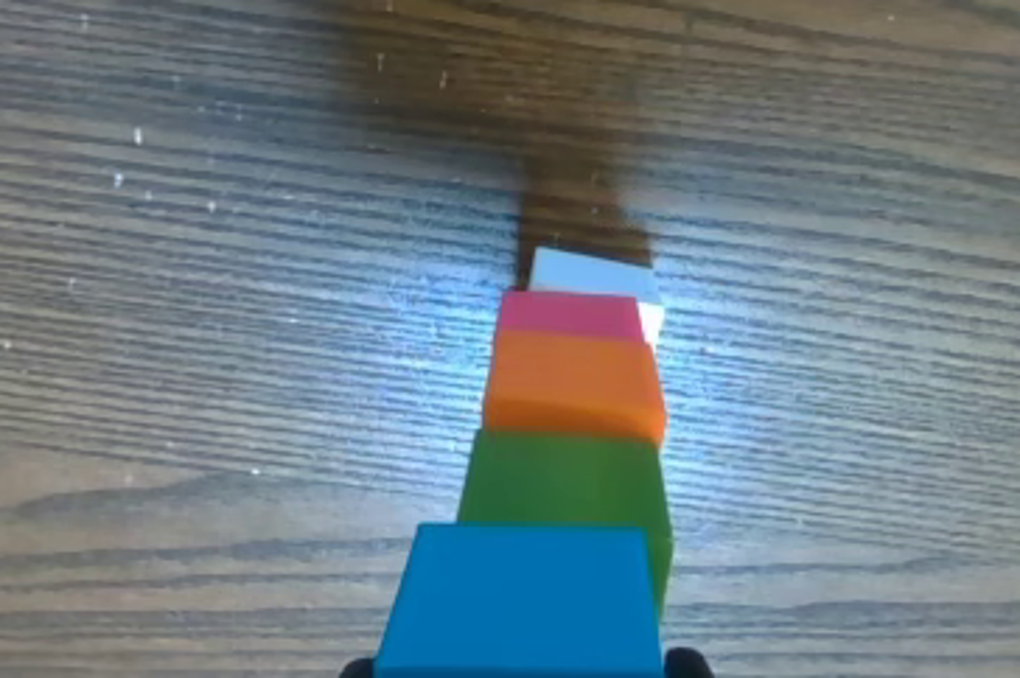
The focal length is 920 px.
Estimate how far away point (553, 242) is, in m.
0.198
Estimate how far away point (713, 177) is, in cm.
19.0
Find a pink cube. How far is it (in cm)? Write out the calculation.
Pixel: (592, 315)
Edge pixels: (504, 308), (640, 319)
Size in pixels = sqrt((640 - 504)**2 + (319 - 308)**2) = 136 px
Real size ~ 2.3 cm
Distance from the camera = focal length * real size / size in pixels = 920 * 2.3 / 136 = 15.6 cm
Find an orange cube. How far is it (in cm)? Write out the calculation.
Pixel: (573, 385)
Edge pixels: (489, 378), (659, 393)
Size in pixels = sqrt((659 - 489)**2 + (393 - 378)**2) = 171 px
Real size ~ 2.4 cm
Distance from the camera = focal length * real size / size in pixels = 920 * 2.4 / 171 = 12.9 cm
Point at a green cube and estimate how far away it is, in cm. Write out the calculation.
Pixel: (547, 477)
Edge pixels: (466, 487), (672, 533)
Size in pixels = sqrt((672 - 466)**2 + (533 - 487)**2) = 211 px
Real size ~ 2.6 cm
Distance from the camera = focal length * real size / size in pixels = 920 * 2.6 / 211 = 11.3 cm
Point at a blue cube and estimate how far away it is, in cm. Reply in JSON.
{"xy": [522, 654], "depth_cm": 8.5}
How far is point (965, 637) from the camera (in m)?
0.235
